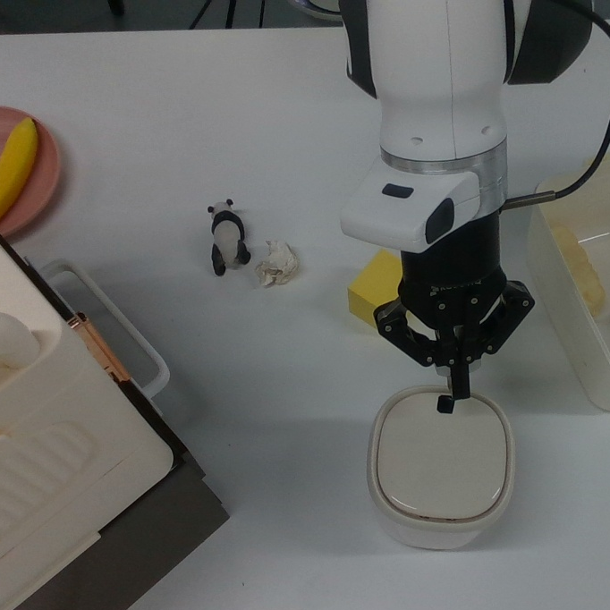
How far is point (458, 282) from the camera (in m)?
0.573
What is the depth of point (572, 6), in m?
0.548
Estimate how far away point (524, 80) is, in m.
0.599
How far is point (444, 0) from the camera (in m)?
0.458
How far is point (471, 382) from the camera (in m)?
0.668
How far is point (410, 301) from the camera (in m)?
0.607
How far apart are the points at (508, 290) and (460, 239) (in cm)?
8.9
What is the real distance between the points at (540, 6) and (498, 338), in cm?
24.8
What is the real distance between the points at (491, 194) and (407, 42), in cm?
11.8
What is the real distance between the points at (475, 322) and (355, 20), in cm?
23.7
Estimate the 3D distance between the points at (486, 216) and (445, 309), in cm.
7.9
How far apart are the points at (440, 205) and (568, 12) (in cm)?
17.1
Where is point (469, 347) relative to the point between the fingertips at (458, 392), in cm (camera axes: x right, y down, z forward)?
0.6, -3.9, -4.0
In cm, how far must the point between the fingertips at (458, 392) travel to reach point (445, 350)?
5.8
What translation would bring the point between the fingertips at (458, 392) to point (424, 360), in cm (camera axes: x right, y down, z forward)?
-3.0, -2.9, -4.1
